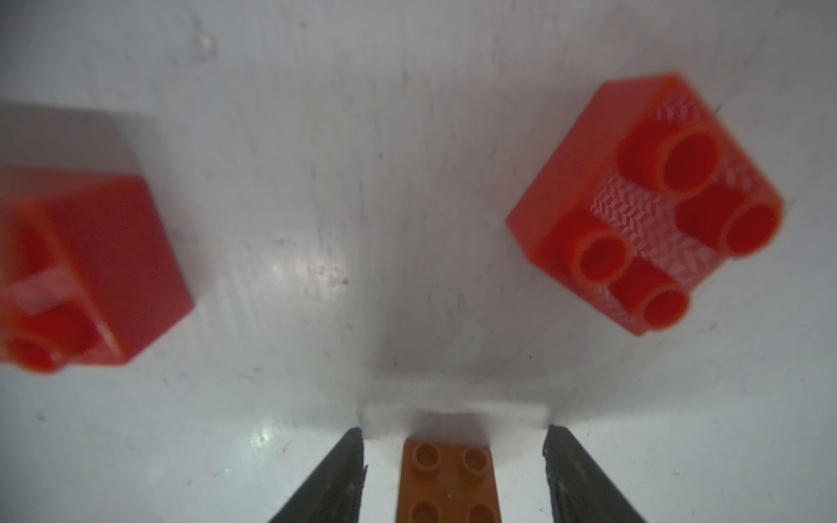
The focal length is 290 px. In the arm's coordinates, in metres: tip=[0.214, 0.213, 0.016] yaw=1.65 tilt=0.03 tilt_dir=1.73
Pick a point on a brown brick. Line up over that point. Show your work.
Brown brick: at (448, 480)
Where the gripper would land: (446, 423)
Offset right in the picture ~ 0.000 m
Offset up in the picture ~ -0.008 m
Picture right, in the arm's axes = (cos(yaw), sin(yaw)) = (cos(1.65), sin(1.65)) = (-0.079, 0.997)
Picture up, in the arm's axes = (-sin(yaw), cos(yaw)) = (-0.997, -0.079)
Move = offset right * picture right + offset up * picture up = 0.000 * (-0.079, 0.997) + (-0.008) * (-0.997, -0.079) = (0.008, 0.001) m
Goal = tip + move = (0.214, 0.213) + (0.008, 0.001) = (0.222, 0.214) m
Length of the move = sqrt(0.008**2 + 0.001**2) = 0.008 m
Lined up before moving (within 0.02 m)? 0.008 < 0.02, so yes
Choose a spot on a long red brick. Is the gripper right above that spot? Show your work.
Long red brick: at (90, 272)
Where the gripper would land: (446, 423)
Offset right in the picture ~ -0.067 m
Offset up in the picture ~ 0.065 m
Picture right, in the arm's axes = (cos(yaw), sin(yaw)) = (cos(1.65), sin(1.65)) = (-0.079, 0.997)
Picture up, in the arm's axes = (-sin(yaw), cos(yaw)) = (-0.997, -0.079)
Move = offset right * picture right + offset up * picture up = -0.067 * (-0.079, 0.997) + 0.065 * (-0.997, -0.079) = (-0.060, -0.072) m
Goal = tip + move = (0.214, 0.213) + (-0.060, -0.072) = (0.154, 0.141) m
Length of the move = sqrt((-0.060)**2 + (-0.072)**2) = 0.094 m
Lined up (within 0.02 m)? 0.094 >= 0.02, so no
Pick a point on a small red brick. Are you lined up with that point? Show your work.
Small red brick: at (647, 204)
Where the gripper would land: (446, 423)
Offset right in the picture ~ 0.033 m
Offset up in the picture ~ 0.075 m
Picture right, in the arm's axes = (cos(yaw), sin(yaw)) = (cos(1.65), sin(1.65)) = (-0.079, 0.997)
Picture up, in the arm's axes = (-sin(yaw), cos(yaw)) = (-0.997, -0.079)
Move = offset right * picture right + offset up * picture up = 0.033 * (-0.079, 0.997) + 0.075 * (-0.997, -0.079) = (-0.077, 0.027) m
Goal = tip + move = (0.214, 0.213) + (-0.077, 0.027) = (0.137, 0.240) m
Length of the move = sqrt((-0.077)**2 + 0.027**2) = 0.082 m
Lined up (within 0.02 m)? 0.082 >= 0.02, so no
